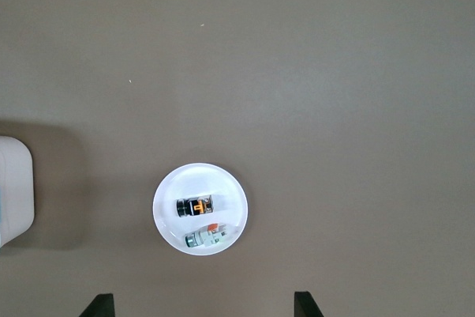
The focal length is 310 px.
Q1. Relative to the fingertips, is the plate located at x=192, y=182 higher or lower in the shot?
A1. In the shot, the plate located at x=192, y=182 appears higher than the fingertips.

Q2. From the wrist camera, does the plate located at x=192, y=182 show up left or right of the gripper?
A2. Left, judging by the image.

